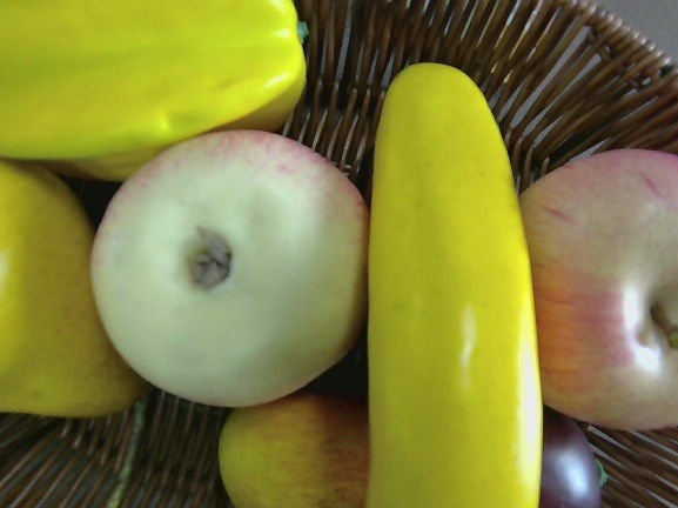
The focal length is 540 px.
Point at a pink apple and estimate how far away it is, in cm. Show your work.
Pixel: (640, 234)
Endpoints: (630, 149), (661, 426)
Apparent span = √((661 - 630)² + (426 - 149)²) = 279 px
Actual span ≈ 7.6 cm
Distance from the camera = focal length · actual span / apparent span = 540 · 7.6 / 279 = 14.7 cm
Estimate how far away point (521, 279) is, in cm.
12.5
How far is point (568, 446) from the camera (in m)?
0.163
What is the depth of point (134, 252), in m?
0.131
